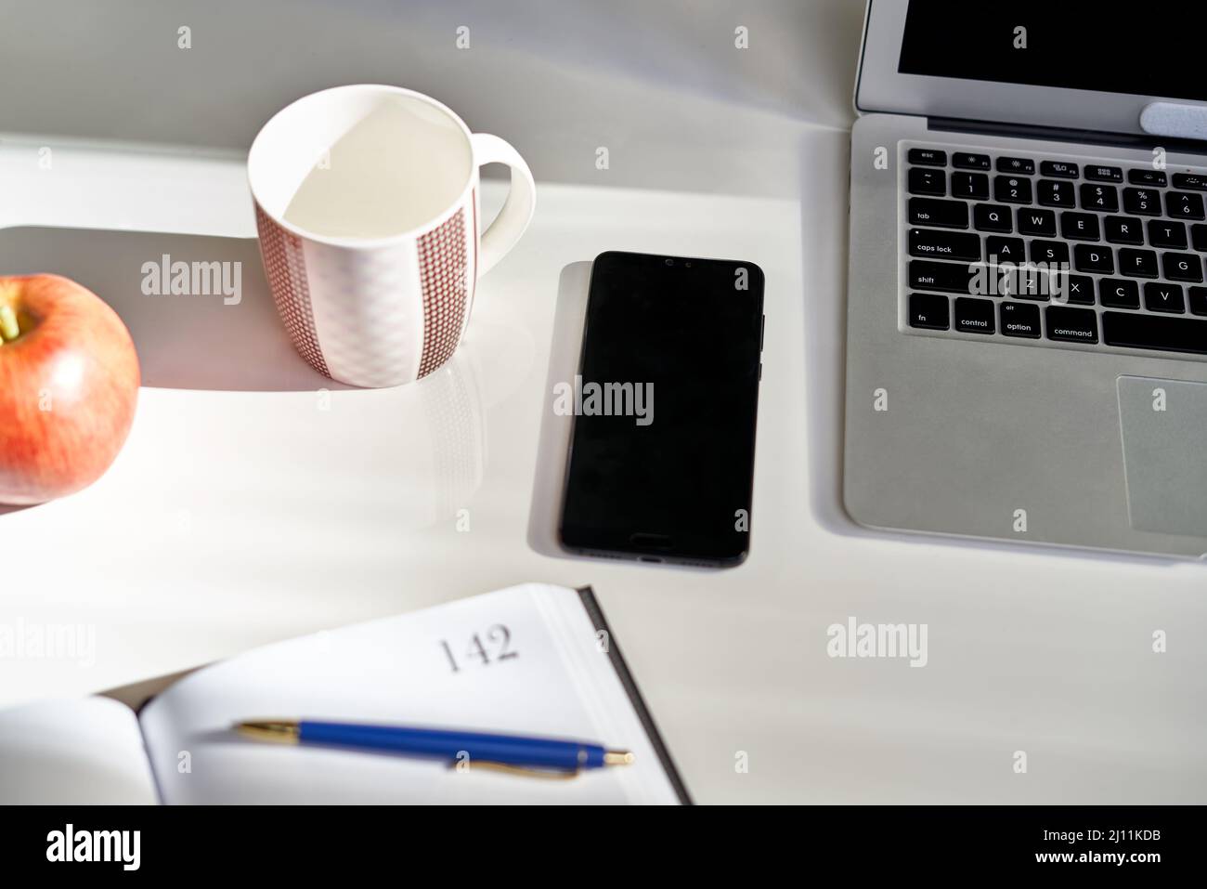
i need the depth for the smartphone
Give it in cm.
Answer: 69.2 centimeters
Camera distance of the notebook page at [402, 690]? Give it in cm.
Answer: 62.7 centimeters
From this vantage point, how far off is the ballpoint pen? Give it in cm.
Answer: 61.4 centimeters
Depth reading at the mug rim? Give it in cm.
Answer: 64.2 centimeters
Estimate how far from the lens the white mug at [378, 228] is. Give it in cm.
Answer: 70.6 centimeters
From this vantage point, how far off is the spot at [542, 36]? Give it in cm.
Answer: 82.8 centimeters
